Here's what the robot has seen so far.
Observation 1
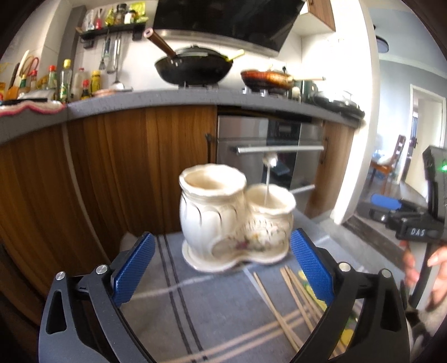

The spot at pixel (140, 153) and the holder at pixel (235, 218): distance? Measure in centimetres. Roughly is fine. approximately 38 cm
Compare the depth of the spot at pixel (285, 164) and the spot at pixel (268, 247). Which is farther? the spot at pixel (285, 164)
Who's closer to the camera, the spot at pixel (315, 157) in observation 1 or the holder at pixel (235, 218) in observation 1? the holder at pixel (235, 218) in observation 1
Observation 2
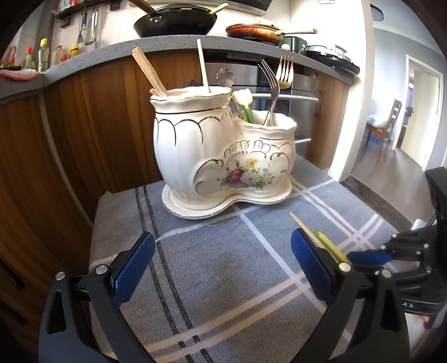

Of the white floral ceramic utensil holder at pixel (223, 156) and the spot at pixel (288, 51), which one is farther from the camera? the spot at pixel (288, 51)
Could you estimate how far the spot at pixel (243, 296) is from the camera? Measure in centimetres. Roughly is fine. approximately 14 cm
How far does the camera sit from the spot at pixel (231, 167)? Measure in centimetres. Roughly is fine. approximately 18 cm
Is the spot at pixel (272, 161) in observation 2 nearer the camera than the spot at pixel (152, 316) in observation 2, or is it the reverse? the spot at pixel (152, 316) in observation 2
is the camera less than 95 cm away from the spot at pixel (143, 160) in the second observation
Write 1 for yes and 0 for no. 1
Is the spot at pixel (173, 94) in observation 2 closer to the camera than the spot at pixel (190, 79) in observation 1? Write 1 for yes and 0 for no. 1
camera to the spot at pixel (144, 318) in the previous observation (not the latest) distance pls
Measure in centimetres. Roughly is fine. approximately 16 cm
